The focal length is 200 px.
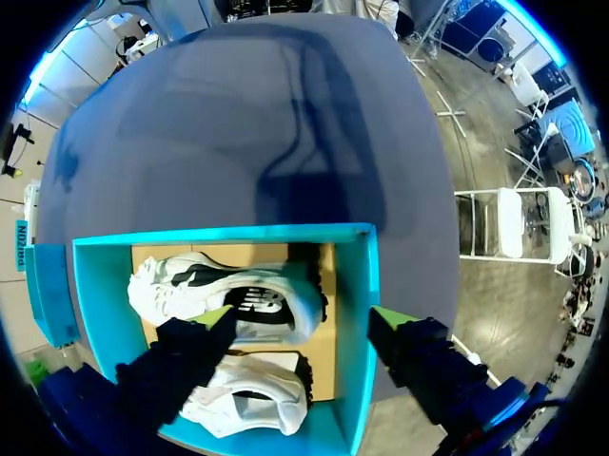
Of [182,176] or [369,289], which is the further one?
[182,176]

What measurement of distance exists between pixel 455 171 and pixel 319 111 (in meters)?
1.378

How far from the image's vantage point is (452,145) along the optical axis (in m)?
1.118

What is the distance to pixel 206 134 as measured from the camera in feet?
0.943

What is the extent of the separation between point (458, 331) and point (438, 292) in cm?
140.8

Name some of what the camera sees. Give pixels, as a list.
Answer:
- shoe [228, 294]

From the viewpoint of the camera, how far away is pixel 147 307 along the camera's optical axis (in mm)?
188

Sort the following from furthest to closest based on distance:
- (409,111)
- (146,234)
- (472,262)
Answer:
(472,262)
(409,111)
(146,234)

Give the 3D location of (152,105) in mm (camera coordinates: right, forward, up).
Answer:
(-341, 290, 289)

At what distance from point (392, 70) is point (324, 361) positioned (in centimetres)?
58.4

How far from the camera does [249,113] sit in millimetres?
290

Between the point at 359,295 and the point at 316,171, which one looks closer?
the point at 359,295

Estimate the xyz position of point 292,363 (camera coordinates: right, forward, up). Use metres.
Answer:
(-0.014, 0.242, -0.185)

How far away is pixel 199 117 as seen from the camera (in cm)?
28.9

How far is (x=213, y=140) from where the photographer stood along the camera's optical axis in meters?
0.287

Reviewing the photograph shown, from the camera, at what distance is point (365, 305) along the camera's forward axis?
5.73 inches

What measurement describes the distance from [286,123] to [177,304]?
0.297 metres

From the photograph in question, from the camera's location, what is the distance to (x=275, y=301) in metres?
0.226
